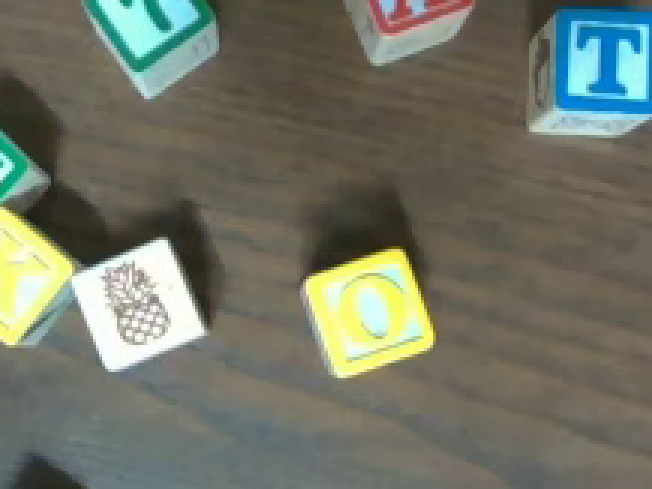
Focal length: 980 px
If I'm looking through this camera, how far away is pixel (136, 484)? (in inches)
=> The camera is 12 inches from pixel (136, 484).
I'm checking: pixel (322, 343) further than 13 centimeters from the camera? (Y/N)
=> Y.
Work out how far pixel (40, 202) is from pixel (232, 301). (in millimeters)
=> About 69 millimeters apart.
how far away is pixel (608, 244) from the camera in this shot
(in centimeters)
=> I'd estimate 32 centimeters.
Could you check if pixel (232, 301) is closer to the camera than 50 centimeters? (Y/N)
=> Y.
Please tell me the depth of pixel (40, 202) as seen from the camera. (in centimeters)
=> Close to 30 centimeters.
